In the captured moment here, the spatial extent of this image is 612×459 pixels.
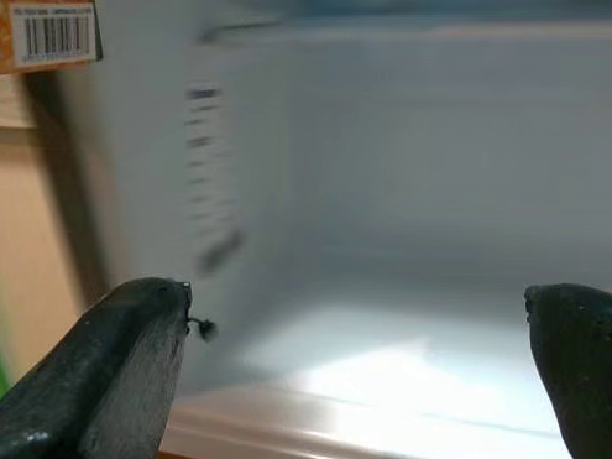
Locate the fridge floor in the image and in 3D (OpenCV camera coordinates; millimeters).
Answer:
(420, 363), at (70, 81, 296)

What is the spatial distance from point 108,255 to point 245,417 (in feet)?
0.370

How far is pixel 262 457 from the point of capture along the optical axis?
0.265 metres

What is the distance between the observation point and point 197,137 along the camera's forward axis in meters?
0.289

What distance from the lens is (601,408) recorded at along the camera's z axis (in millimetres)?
73

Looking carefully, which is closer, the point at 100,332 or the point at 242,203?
the point at 100,332

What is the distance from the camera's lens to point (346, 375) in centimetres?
29.1

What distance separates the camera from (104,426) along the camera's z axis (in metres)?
0.063

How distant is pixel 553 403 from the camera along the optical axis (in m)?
0.090

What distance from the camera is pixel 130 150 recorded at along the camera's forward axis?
0.783 ft

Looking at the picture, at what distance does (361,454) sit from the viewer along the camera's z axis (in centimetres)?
24.8

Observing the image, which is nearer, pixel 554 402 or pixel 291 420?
pixel 554 402

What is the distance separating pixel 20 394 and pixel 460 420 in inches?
9.48

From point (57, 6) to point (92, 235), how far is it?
99 millimetres

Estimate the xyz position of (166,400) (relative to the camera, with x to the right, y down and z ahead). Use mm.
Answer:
(-25, 31, 89)

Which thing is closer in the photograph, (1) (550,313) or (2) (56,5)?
(1) (550,313)

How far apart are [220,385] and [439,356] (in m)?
0.133

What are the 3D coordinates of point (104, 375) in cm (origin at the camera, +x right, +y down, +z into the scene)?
(-2.6, 1.9, 6.5)
